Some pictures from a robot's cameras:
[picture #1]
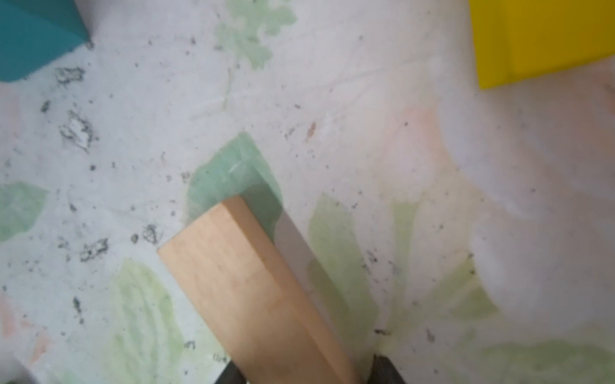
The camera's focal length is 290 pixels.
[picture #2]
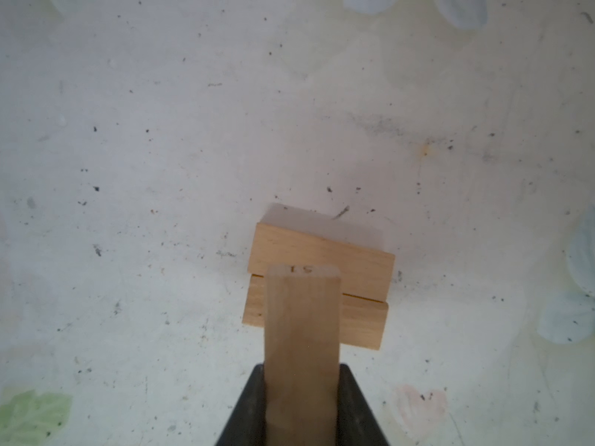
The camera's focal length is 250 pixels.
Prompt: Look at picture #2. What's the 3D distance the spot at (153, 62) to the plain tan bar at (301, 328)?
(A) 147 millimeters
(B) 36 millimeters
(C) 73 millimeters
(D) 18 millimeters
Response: (A)

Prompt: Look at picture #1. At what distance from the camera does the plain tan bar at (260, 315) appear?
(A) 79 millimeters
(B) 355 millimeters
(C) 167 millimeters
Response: (A)

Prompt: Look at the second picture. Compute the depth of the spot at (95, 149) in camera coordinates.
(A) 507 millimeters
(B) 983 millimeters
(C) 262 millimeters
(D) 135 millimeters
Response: (D)

